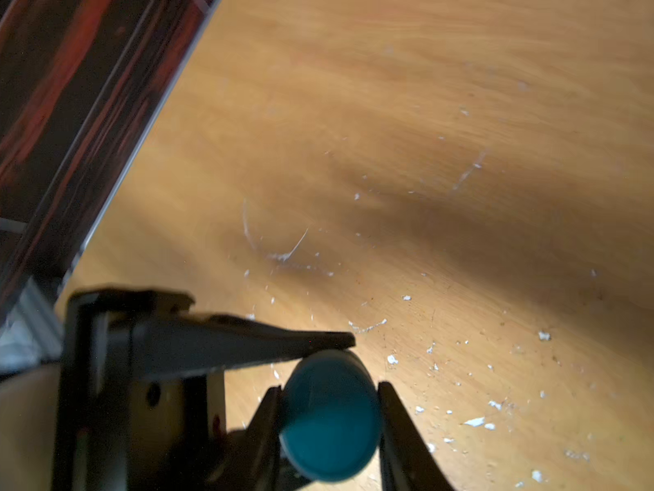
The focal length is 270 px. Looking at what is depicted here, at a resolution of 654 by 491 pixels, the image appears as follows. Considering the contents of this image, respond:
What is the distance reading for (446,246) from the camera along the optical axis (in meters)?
0.25

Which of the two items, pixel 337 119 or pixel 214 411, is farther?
pixel 337 119

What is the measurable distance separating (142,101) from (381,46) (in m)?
0.42

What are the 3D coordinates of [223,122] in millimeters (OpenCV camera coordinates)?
(-143, -159, 375)

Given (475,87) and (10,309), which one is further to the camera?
(10,309)

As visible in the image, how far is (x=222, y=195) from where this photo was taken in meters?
0.35

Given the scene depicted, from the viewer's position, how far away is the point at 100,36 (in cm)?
40.0

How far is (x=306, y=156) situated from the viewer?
31.8cm

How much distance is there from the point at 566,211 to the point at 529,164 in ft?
0.15

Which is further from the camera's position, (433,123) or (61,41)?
(61,41)

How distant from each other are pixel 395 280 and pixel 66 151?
534 mm

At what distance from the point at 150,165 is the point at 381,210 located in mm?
356

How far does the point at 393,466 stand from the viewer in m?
0.07

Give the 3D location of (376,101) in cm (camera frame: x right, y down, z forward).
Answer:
(5.4, -14.7, 30.2)

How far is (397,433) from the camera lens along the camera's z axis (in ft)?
0.24

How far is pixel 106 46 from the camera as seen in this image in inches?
16.14

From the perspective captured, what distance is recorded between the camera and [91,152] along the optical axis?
0.45 m

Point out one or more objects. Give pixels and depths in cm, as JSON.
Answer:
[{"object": "jar", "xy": [330, 425], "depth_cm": 8.3}]
